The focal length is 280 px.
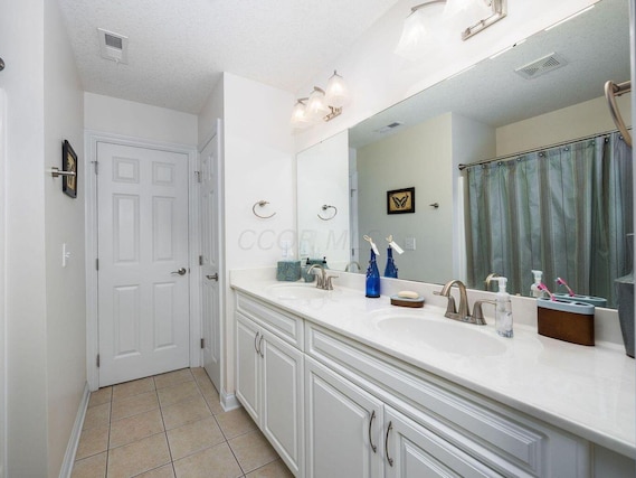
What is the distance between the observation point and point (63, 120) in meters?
1.46

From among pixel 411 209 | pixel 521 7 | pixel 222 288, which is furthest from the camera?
pixel 222 288

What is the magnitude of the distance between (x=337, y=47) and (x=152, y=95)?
160 centimetres

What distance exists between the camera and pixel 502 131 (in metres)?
1.13

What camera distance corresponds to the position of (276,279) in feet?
7.01

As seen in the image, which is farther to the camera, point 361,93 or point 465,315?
point 361,93

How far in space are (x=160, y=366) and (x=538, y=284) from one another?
2840mm

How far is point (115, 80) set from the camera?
6.81ft

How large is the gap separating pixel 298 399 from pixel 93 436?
4.91ft

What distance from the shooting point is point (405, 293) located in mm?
1359

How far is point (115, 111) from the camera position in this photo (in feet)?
7.65

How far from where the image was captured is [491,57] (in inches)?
44.4

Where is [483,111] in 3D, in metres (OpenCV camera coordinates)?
(0.68, -0.53, 1.19)

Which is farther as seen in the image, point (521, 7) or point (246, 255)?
point (246, 255)

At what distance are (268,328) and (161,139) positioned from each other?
2.08m

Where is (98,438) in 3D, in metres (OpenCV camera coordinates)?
(-1.37, 1.24, 1.70)

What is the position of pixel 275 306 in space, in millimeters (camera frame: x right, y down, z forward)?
(-223, 346, 1438)

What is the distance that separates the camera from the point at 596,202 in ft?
3.01

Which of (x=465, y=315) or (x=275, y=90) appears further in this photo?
(x=275, y=90)

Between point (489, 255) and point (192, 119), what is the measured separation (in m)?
2.73

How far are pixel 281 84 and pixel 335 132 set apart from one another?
27.5 inches

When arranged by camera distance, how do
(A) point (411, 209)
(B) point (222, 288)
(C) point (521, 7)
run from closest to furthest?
(C) point (521, 7)
(A) point (411, 209)
(B) point (222, 288)

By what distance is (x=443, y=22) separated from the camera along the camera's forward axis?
4.00 ft
